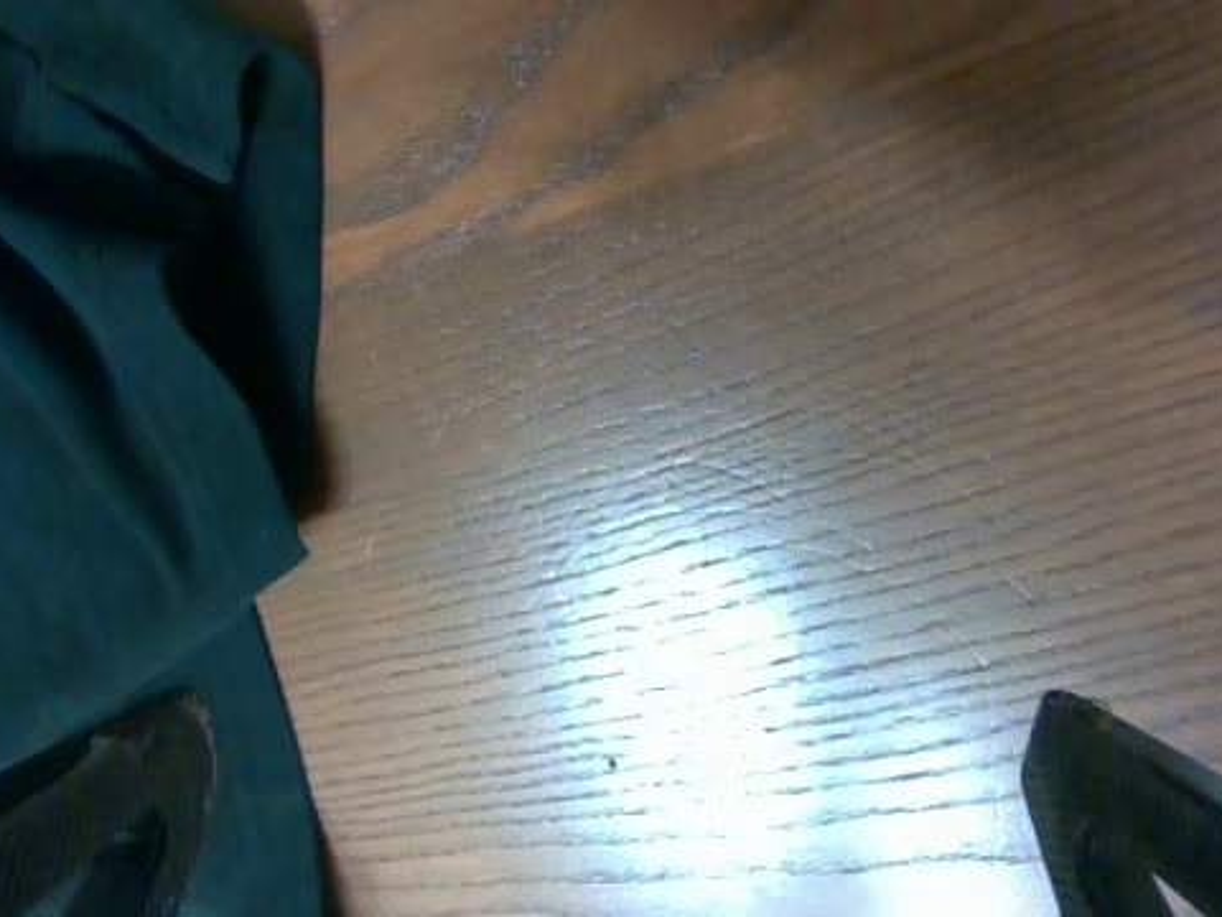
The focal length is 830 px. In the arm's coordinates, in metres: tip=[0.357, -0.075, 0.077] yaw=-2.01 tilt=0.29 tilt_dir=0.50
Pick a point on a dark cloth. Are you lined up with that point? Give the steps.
Dark cloth: at (67, 169)
Going straight down, the gripper lands at: (713, 514)
Error right in the picture ≈ -0.157 m
Error up in the picture ≈ 0.072 m
Picture right, in the arm's axes = (cos(yaw), sin(yaw)) = (cos(-2.01), sin(-2.01)) = (-0.425, -0.905)
Picture up, in the arm's axes = (-sin(yaw), cos(yaw)) = (0.905, -0.425)
Move = error right × picture right + error up × picture up = -0.157 × (-0.425, -0.905) + 0.072 × (0.905, -0.425) = (0.132, 0.111) m
Goal = tip + move = (0.357, -0.075) + (0.132, 0.111) = (0.489, 0.036) m
Distance to move = √(0.132² + 0.111²) = 0.172 m
Lined up (within 0.02 m)? 0.172 ≥ 0.02, so no
